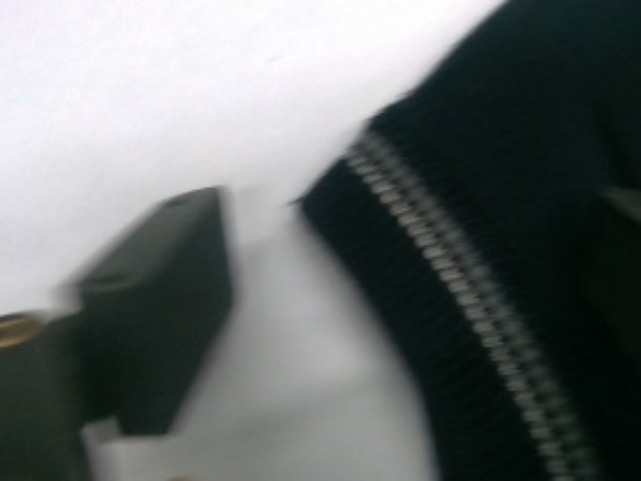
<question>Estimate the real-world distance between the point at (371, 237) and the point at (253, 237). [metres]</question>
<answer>It comes to 0.025 m.</answer>
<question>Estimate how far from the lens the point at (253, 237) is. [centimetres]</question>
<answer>I'd say 10.8 cm.</answer>
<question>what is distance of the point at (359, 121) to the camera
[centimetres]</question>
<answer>Somewhere near 11.7 cm.</answer>
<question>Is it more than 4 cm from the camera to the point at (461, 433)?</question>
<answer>Yes</answer>
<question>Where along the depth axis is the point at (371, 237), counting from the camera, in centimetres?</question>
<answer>It's 10.4 cm away.</answer>
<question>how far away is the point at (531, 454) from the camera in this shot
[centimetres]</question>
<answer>Roughly 8.8 cm from the viewpoint.</answer>
